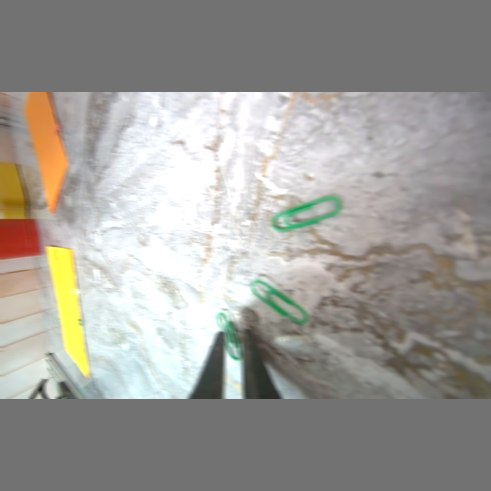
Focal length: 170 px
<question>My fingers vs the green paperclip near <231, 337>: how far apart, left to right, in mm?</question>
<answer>4 mm left</answer>
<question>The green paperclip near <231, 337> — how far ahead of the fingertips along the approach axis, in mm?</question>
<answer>8 mm</answer>
